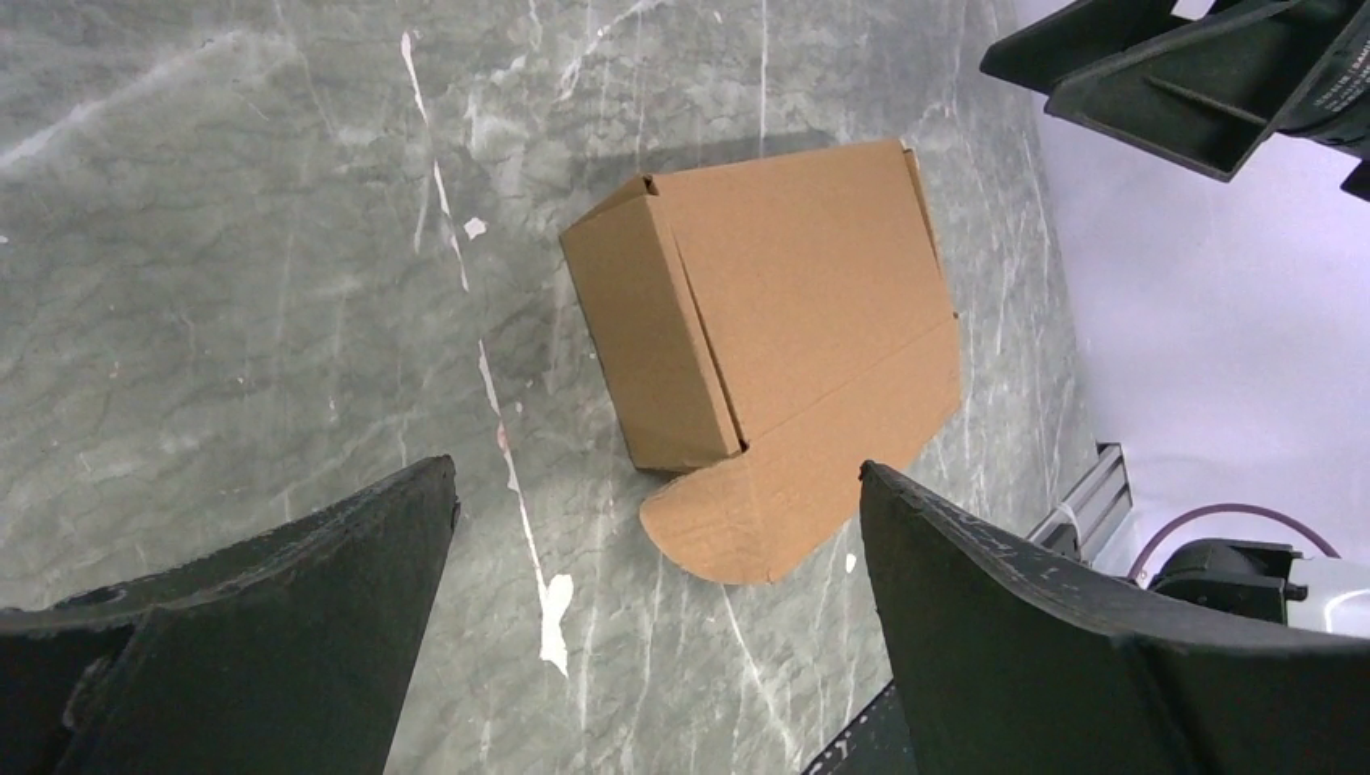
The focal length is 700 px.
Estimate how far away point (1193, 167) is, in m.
0.284
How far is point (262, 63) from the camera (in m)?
0.189
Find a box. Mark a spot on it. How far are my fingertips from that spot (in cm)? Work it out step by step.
Where the fingertips would meet: at (654, 473), depth ~ 14.9 cm
Box: at (758, 278), depth ~ 24.4 cm
Ahead = object depth - fingertip depth = 24.4 - 14.9 = 9.5 cm
Right of the fingertips ~ 3.2 cm
Down from the fingertips ~ -5.7 cm
Distance = sqrt(ahead**2 + right**2 + down**2) = sqrt(9.5**2 + 3.2**2 + (-5.7)**2) = 11.5 cm
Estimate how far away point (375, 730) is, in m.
0.112
